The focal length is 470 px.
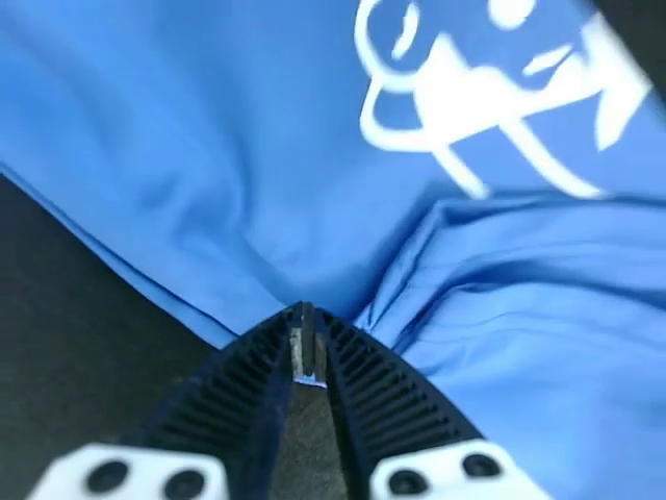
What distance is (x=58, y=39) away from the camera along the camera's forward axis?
0.139 m

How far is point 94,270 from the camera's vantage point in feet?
0.547

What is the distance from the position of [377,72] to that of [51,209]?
115 mm

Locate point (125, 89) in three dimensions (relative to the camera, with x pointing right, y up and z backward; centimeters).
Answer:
(-6.6, 4.8, -14.2)

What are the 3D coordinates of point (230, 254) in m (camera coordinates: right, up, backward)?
(-0.038, -0.001, -0.158)

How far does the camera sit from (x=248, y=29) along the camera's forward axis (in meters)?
0.137

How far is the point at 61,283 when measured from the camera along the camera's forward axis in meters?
0.169

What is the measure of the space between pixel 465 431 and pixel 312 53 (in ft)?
0.359

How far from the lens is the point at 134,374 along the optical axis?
0.181 m

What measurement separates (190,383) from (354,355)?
0.036m

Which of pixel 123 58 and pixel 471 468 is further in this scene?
pixel 123 58

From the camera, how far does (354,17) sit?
0.134 meters

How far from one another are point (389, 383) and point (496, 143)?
0.086 metres

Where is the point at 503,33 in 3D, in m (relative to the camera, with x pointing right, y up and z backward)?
(0.045, 0.062, -0.134)

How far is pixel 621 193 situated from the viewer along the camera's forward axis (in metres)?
0.151

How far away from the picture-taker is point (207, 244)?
0.515 ft

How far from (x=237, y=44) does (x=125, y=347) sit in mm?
116

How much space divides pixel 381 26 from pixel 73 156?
0.103 metres

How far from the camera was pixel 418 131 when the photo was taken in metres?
0.146

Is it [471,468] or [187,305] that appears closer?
[471,468]

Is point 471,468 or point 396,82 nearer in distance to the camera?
point 471,468
